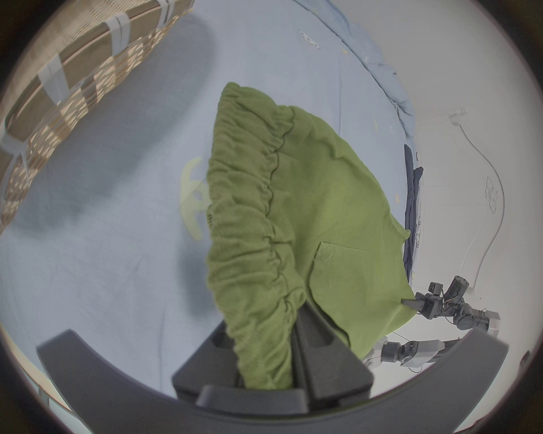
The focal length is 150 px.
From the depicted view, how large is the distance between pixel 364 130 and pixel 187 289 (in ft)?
1.186

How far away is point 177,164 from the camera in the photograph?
0.082 meters

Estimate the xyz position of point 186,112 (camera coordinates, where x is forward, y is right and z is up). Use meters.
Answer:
(0.081, -0.061, 0.075)

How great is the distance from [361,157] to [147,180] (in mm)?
285

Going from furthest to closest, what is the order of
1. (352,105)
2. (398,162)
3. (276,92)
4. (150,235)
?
(398,162), (352,105), (276,92), (150,235)

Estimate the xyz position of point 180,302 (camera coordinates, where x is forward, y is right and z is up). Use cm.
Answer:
(8.4, -6.4, -6.1)

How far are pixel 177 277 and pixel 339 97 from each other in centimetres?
31.8

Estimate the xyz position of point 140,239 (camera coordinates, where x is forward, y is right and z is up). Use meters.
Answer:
(0.071, -0.082, -0.014)

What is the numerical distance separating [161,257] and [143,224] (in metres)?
0.024

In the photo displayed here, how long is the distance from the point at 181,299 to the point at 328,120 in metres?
0.246

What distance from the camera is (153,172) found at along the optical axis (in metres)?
0.075

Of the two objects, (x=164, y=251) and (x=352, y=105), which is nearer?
(x=164, y=251)

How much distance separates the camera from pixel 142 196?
0.072m

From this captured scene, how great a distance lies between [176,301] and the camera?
82 mm

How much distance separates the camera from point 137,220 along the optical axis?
0.231 ft

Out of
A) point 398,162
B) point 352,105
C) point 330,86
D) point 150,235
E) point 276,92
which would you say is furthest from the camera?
point 398,162

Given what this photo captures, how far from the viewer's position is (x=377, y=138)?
27.3cm

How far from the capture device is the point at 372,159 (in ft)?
0.811

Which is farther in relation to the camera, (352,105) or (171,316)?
(352,105)

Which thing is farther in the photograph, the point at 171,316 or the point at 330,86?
the point at 330,86

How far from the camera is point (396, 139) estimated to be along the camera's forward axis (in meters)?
0.408

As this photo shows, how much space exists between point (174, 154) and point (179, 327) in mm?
124

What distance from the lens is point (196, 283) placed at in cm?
9.1
